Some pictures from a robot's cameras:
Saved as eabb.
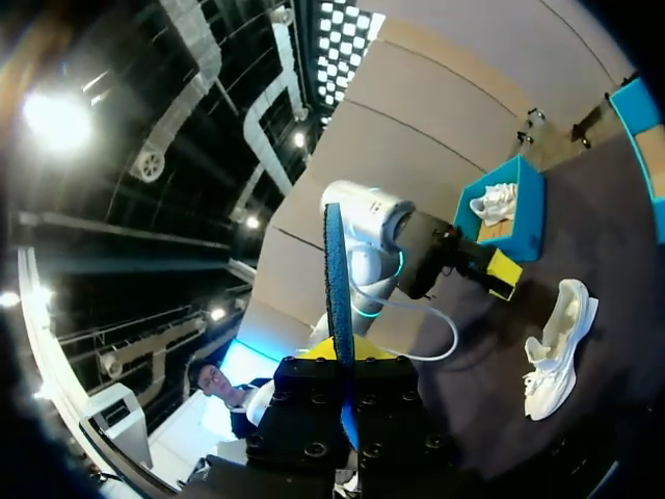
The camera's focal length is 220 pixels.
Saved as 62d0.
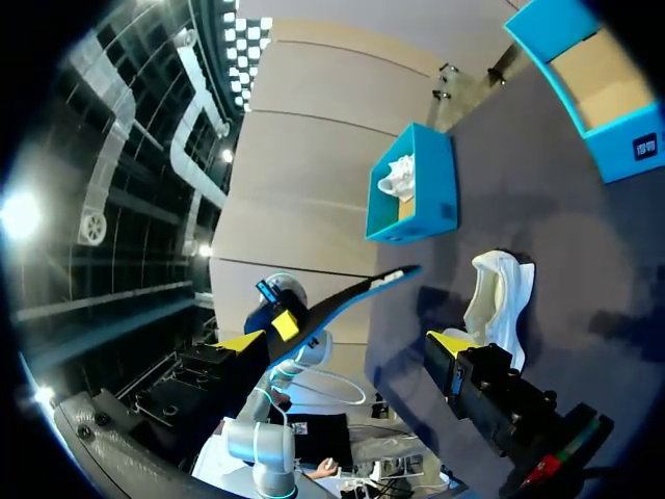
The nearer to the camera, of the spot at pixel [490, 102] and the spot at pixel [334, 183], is the spot at pixel [490, 102].
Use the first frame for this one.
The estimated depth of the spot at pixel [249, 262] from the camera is 6.87 m.
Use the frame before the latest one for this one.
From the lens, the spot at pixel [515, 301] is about 0.48 m away.
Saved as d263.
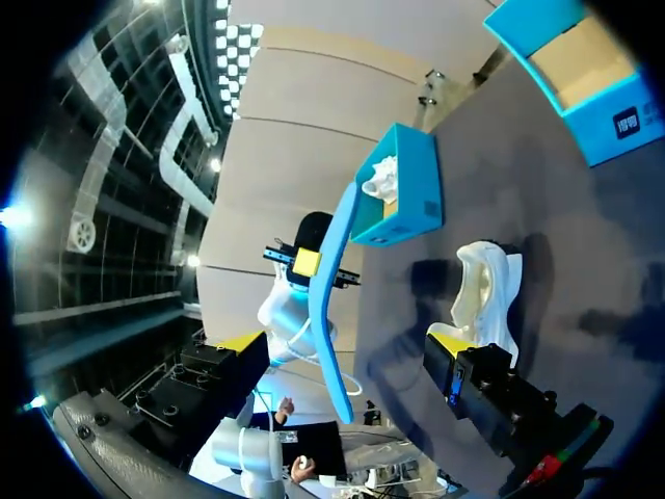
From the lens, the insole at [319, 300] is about 0.18 m away.
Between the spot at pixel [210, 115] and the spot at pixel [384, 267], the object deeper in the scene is the spot at pixel [210, 115].
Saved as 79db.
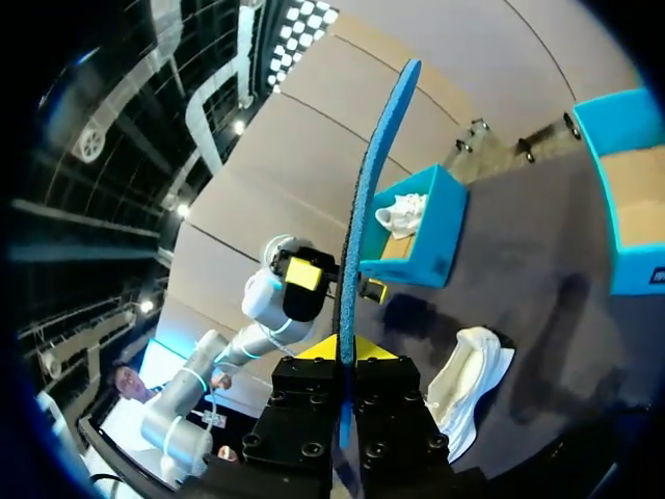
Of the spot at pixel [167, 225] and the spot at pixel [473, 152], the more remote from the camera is the spot at pixel [167, 225].
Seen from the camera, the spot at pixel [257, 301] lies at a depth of 0.36 m.
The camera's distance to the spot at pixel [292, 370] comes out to 0.08 m.
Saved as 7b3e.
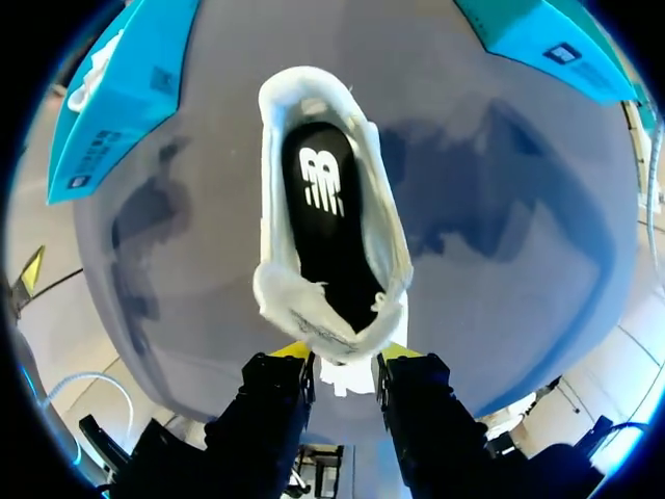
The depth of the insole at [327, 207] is 0.17 m.
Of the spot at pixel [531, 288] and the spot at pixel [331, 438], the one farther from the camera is the spot at pixel [331, 438].
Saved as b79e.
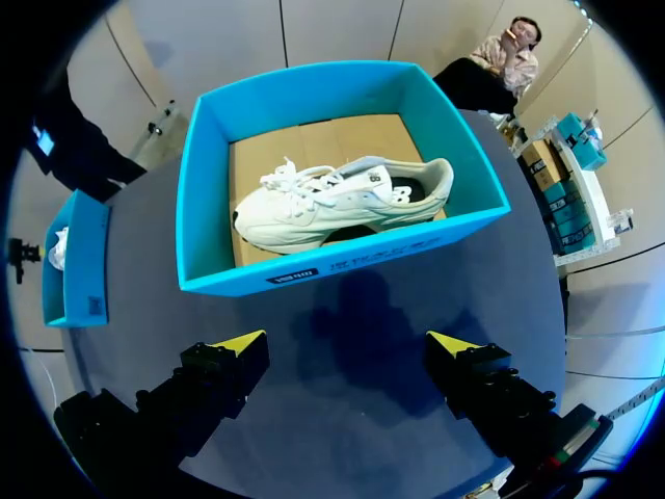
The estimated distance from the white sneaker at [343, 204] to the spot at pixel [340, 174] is 0.04 m.
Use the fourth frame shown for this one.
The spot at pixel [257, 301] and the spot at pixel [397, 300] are 0.43 m apart.
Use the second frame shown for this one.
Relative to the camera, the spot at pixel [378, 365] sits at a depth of 0.88 m.
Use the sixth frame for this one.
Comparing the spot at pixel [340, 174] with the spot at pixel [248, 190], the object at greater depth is the spot at pixel [248, 190].
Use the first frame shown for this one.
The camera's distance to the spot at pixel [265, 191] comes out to 6.25 m.
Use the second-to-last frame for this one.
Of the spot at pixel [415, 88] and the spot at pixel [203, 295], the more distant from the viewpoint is the spot at pixel [203, 295].
